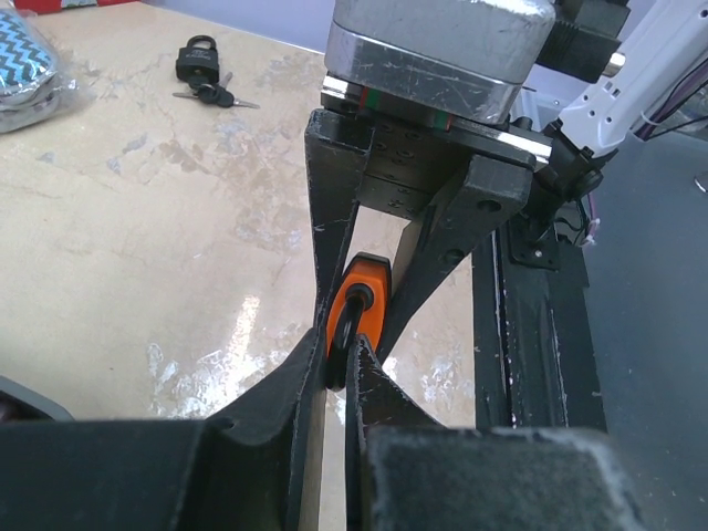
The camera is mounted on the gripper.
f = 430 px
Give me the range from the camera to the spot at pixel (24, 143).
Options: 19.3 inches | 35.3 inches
19.3 inches
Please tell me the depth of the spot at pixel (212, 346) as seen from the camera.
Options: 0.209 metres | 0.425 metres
0.425 metres
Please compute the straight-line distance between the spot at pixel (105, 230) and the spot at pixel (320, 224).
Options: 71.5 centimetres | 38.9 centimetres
38.9 centimetres
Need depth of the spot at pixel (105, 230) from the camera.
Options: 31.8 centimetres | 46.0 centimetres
46.0 centimetres
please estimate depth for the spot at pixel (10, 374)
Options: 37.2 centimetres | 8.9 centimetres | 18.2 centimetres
37.2 centimetres
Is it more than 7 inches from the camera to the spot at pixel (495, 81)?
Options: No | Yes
No
